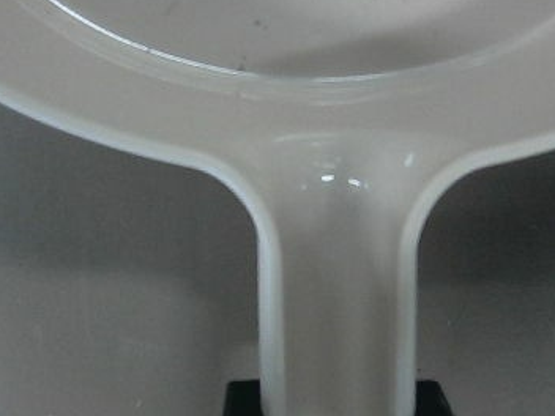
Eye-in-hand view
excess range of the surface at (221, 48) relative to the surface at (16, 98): 54 mm
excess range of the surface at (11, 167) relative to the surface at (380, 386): 60 mm
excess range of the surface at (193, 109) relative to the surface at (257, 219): 25 mm
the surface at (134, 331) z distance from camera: 218 mm
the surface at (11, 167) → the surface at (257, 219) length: 93 mm
